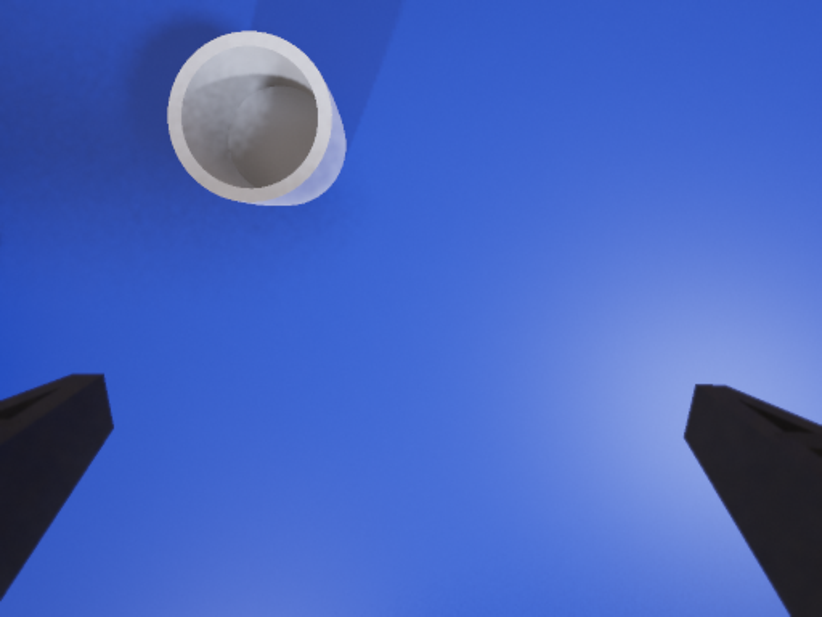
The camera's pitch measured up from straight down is 6°.
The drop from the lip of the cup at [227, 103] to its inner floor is 3.1 cm.
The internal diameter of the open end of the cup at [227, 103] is 3.8 cm.
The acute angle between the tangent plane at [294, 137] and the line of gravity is 90°.
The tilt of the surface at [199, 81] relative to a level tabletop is 87°.
